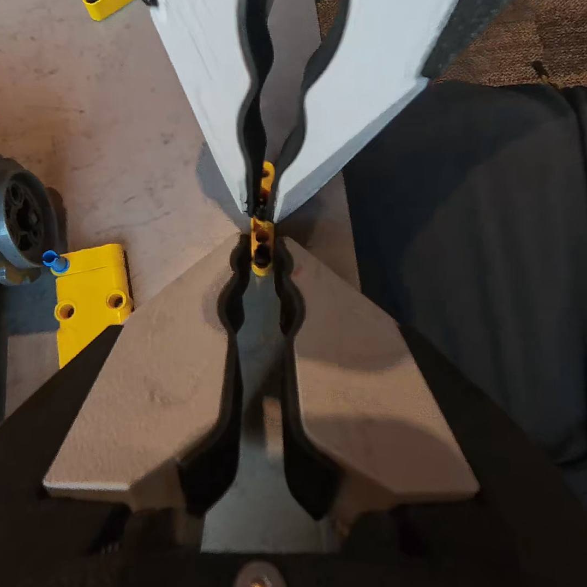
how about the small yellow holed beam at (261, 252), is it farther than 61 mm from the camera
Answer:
Yep
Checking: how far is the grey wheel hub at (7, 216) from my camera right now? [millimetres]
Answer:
Around 125 mm
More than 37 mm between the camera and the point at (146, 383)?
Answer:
Yep
